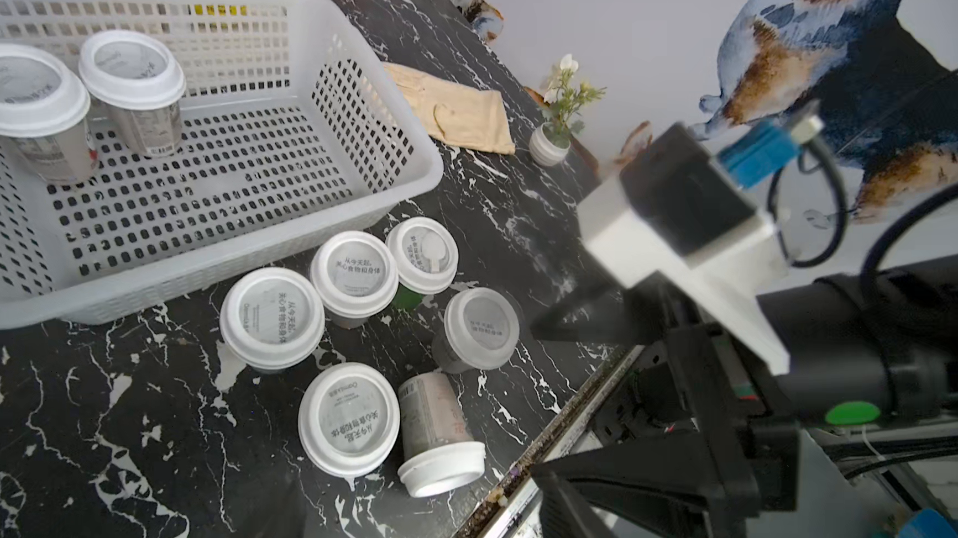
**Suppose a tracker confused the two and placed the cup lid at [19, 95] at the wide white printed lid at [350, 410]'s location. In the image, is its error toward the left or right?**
Right.

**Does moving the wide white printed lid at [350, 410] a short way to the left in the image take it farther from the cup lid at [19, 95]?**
No.

